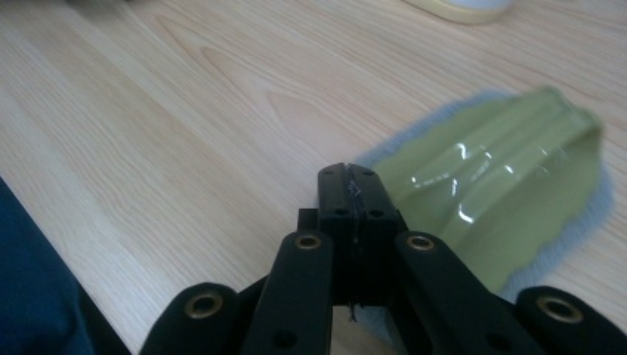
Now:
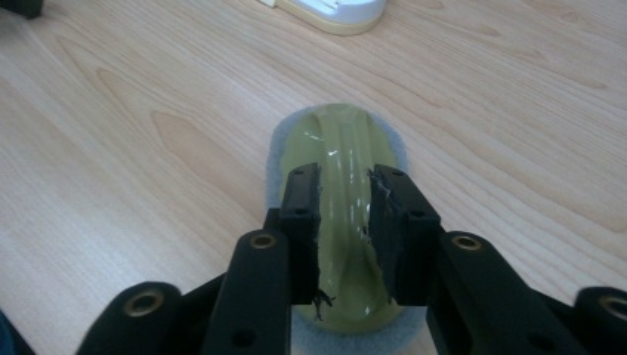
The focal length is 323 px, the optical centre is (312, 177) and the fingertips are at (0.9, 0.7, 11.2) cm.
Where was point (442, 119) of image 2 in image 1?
[608, 113]
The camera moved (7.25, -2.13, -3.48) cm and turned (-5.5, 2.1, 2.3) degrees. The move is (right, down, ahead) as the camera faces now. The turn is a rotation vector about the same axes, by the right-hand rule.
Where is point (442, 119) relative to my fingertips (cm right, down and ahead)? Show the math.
Same point in image 1: (608, 113)
Lens distortion: small
With the camera's turn undone = (608, 113) rotated by (5.5, -2.1, -2.3) degrees = (591, 71)
Parallax in x = 591 - 442 = 149 px
Pixels from centre = 591 - 312 = 279 px
Depth = (focal length × move right - pixels from centre × move ahead) / parallax = (323 × 7.25 - 279 × (-3.48)) / 149 = (2341.75 - (-970.92)) / 149 = 3312.67 / 149 = 22.2 cm
Right of the camera = (x - centre x) × depth / focal length = (442 - 312) × 22.2 / 323 = 8.9 cm
Down from the camera = (y - centre y) × depth / focal length = (119 - 177) × 22.2 / 323 = -4.0 cm
Offset = (right, down, depth) - fingertips = (8.9, -4.0, 22.2) - (0.9, 0.7, 11.2) = (8.0, -4.7, 11.0) cm
Would the fingertips close on that exact spot? no
